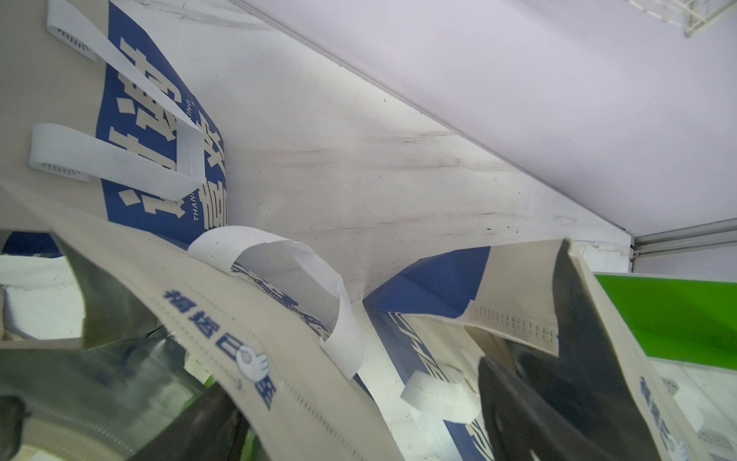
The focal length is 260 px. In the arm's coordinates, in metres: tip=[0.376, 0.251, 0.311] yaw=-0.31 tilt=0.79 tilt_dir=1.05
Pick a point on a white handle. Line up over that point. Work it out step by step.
White handle: pixel (70, 154)
Where the gripper would land: (321, 328)
Error right in the picture ≈ -0.173 m
Error up in the picture ≈ 0.104 m
Picture right, in the arm's axes = (cos(yaw), sin(yaw)) = (cos(-0.31), sin(-0.31)) = (0.952, -0.305)
Picture up, in the arm's axes = (-sin(yaw), cos(yaw)) = (0.305, 0.952)
Move = error right × picture right + error up × picture up = -0.173 × (0.952, -0.305) + 0.104 × (0.305, 0.952) = (-0.133, 0.152) m
Goal = tip + move = (0.376, 0.251) + (-0.133, 0.152) = (0.243, 0.403) m
Length of the move = √((-0.133)² + 0.152²) = 0.202 m
Lined up before moving (within 0.02 m)? 0.202 ≥ 0.02, so no
